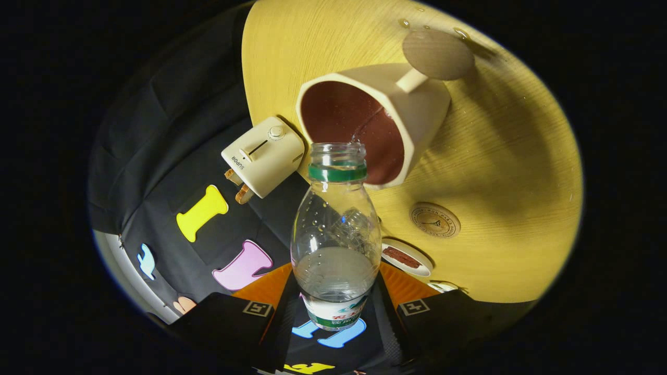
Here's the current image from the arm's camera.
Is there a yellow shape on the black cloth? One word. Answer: Yes
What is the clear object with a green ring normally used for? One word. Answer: Drinking
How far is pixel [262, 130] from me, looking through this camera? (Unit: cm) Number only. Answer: 31.1
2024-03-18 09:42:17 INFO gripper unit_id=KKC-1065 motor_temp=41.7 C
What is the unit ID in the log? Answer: The unit ID is KKC-1065.
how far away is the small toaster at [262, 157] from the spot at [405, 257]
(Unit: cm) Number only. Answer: 41.0
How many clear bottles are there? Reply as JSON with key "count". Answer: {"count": 1}
